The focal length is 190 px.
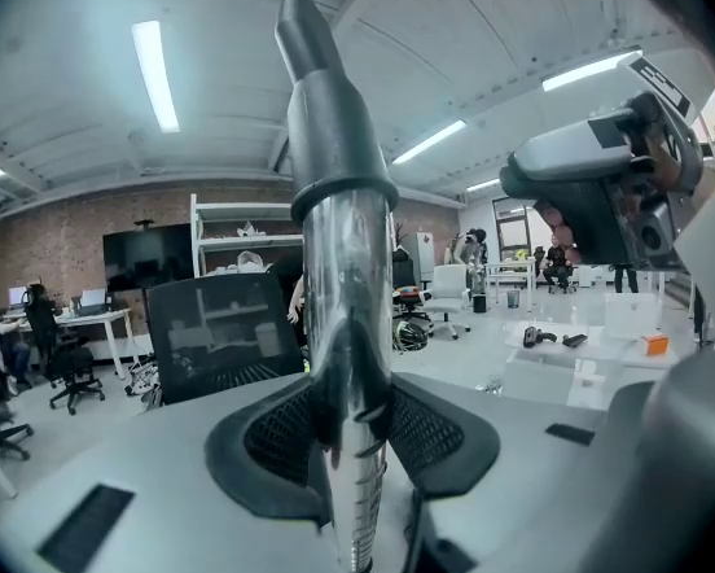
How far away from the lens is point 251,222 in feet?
9.272

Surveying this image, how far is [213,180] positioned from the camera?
245.9 cm

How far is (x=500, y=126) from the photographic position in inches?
92.44

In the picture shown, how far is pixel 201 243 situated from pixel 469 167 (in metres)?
5.571

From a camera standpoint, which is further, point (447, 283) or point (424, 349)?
point (447, 283)

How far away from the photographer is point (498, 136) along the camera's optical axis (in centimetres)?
265.9

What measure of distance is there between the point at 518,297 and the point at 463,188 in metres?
3.719

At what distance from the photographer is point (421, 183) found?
4974mm

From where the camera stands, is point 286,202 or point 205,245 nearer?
point 205,245

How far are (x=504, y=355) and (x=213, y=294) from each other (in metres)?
2.418

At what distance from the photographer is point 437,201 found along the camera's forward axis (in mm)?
5511

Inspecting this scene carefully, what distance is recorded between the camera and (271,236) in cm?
244.0

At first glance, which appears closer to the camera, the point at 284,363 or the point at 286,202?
the point at 284,363

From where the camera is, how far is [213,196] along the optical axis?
8.122 feet

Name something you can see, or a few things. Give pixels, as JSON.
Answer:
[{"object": "nozzle", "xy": [340, 145]}]

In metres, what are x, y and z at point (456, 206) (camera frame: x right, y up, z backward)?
(3.418, 2.707, -6.092)

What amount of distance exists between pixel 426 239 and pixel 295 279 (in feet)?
11.722

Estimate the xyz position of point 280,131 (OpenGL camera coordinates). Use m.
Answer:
(-0.999, 2.040, -2.062)
